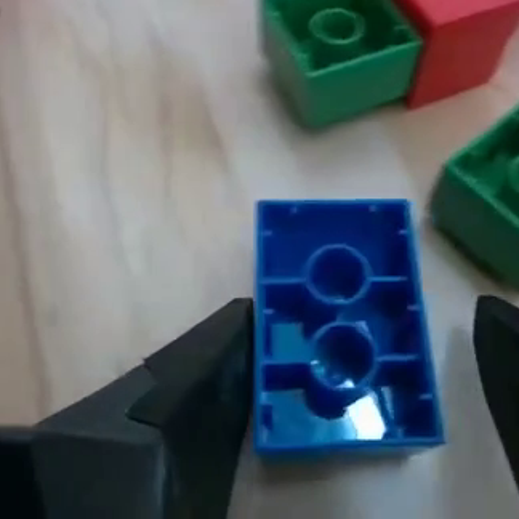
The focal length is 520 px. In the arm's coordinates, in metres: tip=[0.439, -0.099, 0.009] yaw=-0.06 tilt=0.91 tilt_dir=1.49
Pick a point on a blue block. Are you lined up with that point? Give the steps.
Blue block: pixel (340, 324)
Where the gripper would land, going straight down: (364, 321)
Offset right in the picture ≈ -0.007 m
Offset up in the picture ≈ -0.005 m
Picture right, in the arm's axes = (cos(yaw), sin(yaw)) = (cos(-0.06), sin(-0.06)) = (0.998, -0.060)
Picture up, in the arm's axes = (-sin(yaw), cos(yaw)) = (0.060, 0.998)
Move = offset right × picture right + offset up × picture up = -0.007 × (0.998, -0.060) + (-0.005) × (0.060, 0.998) = (-0.007, -0.005) m
New position = tip + move = (0.439, -0.099) + (-0.007, -0.005) = (0.432, -0.104) m
Distance to move = √((-0.007)² + (-0.005)²) = 0.009 m
Lined up (within 0.02 m)? 0.009 < 0.02, so yes
